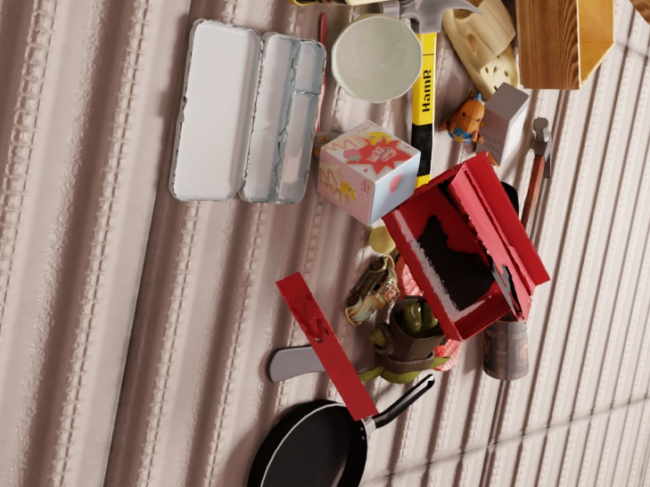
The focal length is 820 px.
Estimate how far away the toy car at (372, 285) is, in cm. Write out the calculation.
Edge pixels: (395, 262), (350, 323)
Real size across the line of sight: about 10.7 cm
Apparent size = sqrt((395 - 350)^2 + (323 - 262)^2) = 76 px
Depth = focal length * real size / apparent size = 820 * 10.7 / 76 = 115.4 cm
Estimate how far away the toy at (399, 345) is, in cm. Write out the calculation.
Edge pixels: (369, 340), (446, 340)
Real size across the line of sight: about 11.2 cm
Apparent size = 446 - 369 = 77 px
Depth = focal length * real size / apparent size = 820 * 11.2 / 77 = 119.3 cm
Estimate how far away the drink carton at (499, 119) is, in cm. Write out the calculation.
Edge pixels: (511, 85), (496, 162)
Real size across the line of sight: about 12.2 cm
Apparent size = sqrt((511 - 496)^2 + (162 - 85)^2) = 78 px
Depth = focal length * real size / apparent size = 820 * 12.2 / 78 = 128.3 cm
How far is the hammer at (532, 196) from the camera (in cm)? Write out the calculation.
Edge pixels: (539, 116), (535, 282)
Real size across the line of sight: about 27.9 cm
Apparent size = sqrt((539 - 535)^2 + (282 - 116)^2) = 166 px
Depth = focal length * real size / apparent size = 820 * 27.9 / 166 = 137.8 cm
